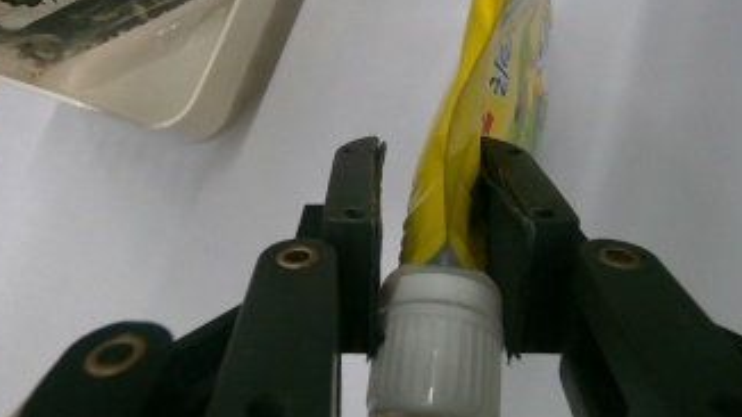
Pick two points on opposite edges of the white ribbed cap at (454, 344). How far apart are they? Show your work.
Real size ≈ 1.9 cm
Endpoints: (381, 344), (501, 344)
Size in the image = 501 - 381 = 120 px
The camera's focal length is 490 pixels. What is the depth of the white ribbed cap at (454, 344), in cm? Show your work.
Distance from the camera = focal length × real size / size in the image = 490 × 1.9 / 120 = 7.8 cm
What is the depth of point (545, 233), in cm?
7.5
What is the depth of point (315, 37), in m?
0.31
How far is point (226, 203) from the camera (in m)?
0.29
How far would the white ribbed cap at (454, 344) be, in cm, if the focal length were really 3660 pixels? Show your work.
Distance from the camera = focal length × real size / size in the image = 3660 × 1.9 / 120 = 58.0 cm
